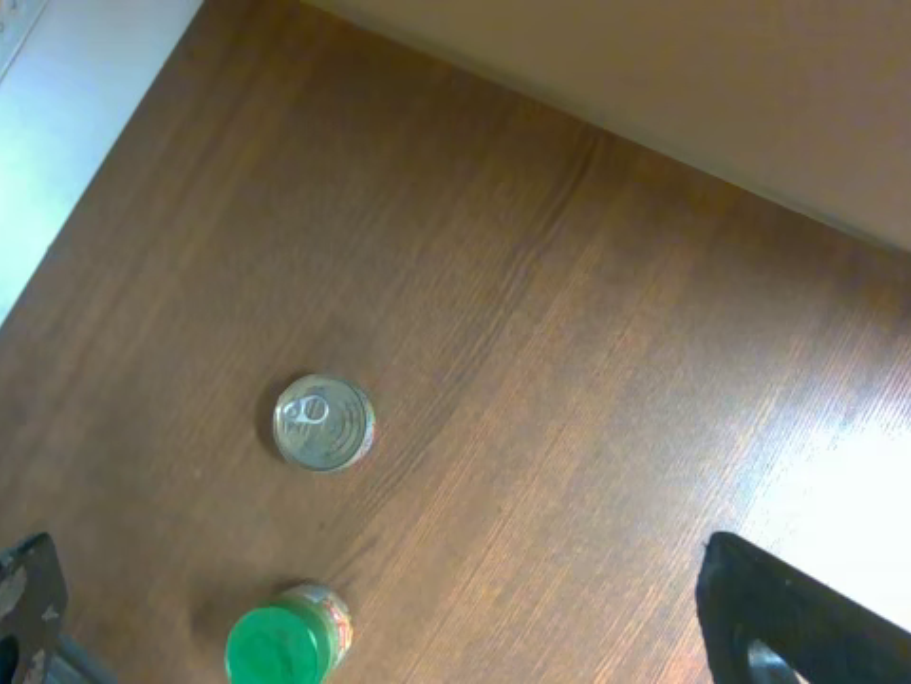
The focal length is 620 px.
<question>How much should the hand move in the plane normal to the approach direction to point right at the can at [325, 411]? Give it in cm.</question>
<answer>In the gripper frame, pointing the fingers straight at the can at [325, 411] calls for a shift of 4.8 cm to the left and 17.6 cm down.</answer>
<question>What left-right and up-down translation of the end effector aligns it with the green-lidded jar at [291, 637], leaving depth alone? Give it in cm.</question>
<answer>I'd say 6.3 cm to the left and 27.0 cm down.</answer>
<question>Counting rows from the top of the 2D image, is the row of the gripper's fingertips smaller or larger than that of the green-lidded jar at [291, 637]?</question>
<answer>The row number is smaller for the gripper's fingertips.</answer>
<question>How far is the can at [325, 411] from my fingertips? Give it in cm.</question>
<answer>Approximately 38.4 cm.</answer>
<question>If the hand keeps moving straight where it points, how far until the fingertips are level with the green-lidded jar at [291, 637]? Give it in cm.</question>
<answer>Something like 21.0 cm.</answer>
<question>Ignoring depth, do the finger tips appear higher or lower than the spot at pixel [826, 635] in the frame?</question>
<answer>The finger tips are higher in the frame.</answer>
